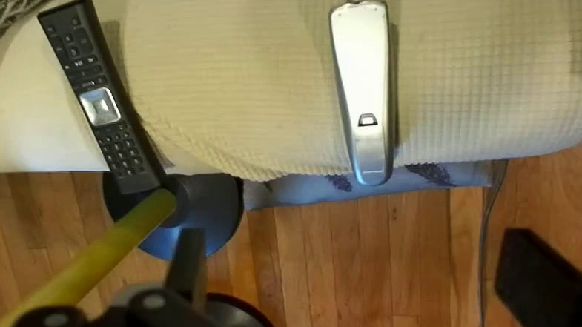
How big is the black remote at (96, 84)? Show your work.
True span ≈ 18.6 cm
Opposite edges: (63, 5), (141, 191)
Span in the image = √((141 − 63)² + (191 − 5)²) = 202 px
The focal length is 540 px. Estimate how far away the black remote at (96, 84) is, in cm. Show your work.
Distance from the camera = focal length × true span / span in the image = 540 × 18.6 / 202 = 49.7 cm
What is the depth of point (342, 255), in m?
1.217
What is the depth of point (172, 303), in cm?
11.5
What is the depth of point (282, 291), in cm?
129.3
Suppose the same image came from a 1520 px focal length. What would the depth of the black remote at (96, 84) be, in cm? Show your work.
Distance from the camera = focal length × true span / span in the image = 1520 × 18.6 / 202 = 140.0 cm
